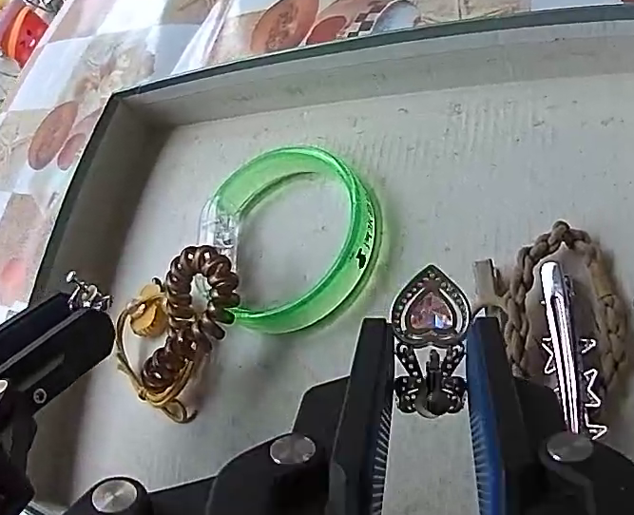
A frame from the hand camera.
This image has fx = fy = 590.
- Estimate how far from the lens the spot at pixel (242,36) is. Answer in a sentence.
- The spot at pixel (242,36) lies at roughly 32.2 cm from the camera.
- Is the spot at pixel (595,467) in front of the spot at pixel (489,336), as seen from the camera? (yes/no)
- Yes.
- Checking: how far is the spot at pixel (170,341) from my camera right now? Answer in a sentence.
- The spot at pixel (170,341) is at a depth of 22.5 cm.
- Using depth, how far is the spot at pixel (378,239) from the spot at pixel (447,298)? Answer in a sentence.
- The spot at pixel (447,298) lies at a distance from the spot at pixel (378,239) of about 9.1 cm.
